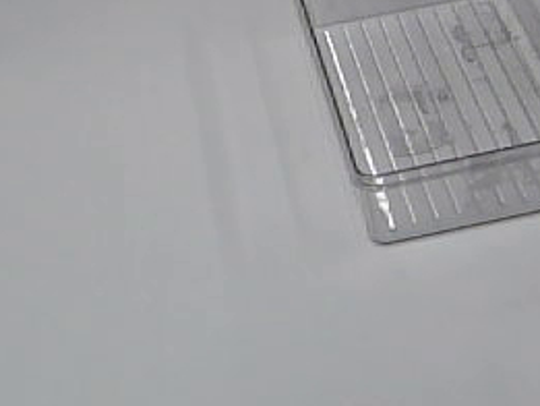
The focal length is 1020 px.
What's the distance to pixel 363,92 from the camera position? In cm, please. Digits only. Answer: 55.2
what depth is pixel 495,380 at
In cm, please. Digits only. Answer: 41.5
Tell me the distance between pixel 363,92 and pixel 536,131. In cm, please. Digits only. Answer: 9.6
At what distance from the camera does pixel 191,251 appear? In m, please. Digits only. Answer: 0.486
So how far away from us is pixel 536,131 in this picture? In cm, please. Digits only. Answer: 51.5
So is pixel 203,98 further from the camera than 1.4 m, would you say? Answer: nope
